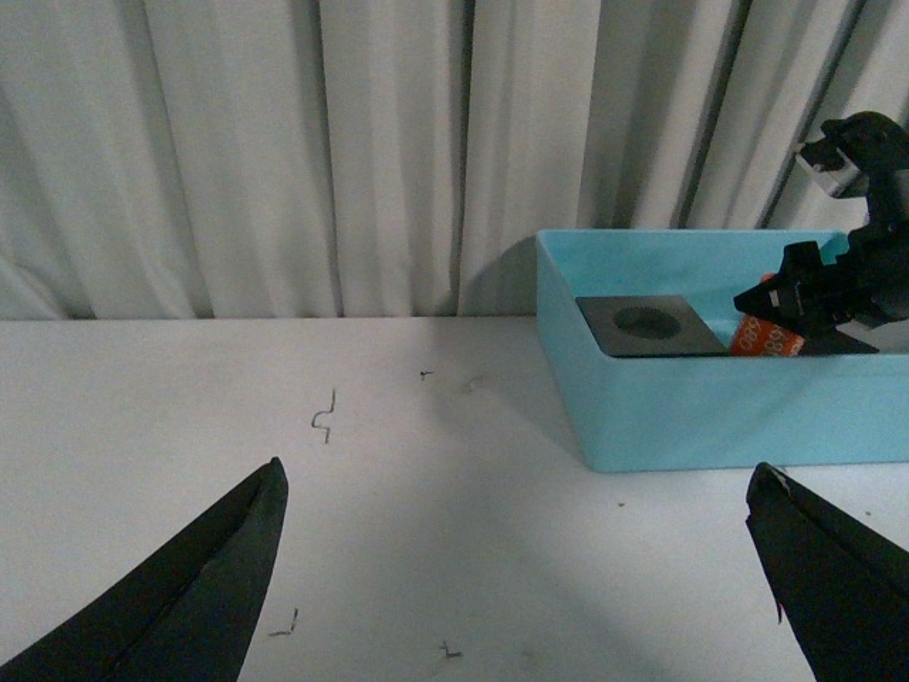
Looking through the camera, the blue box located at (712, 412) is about 0.38 m away.
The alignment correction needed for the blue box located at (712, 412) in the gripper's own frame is 0.17 m right and 0.16 m down.
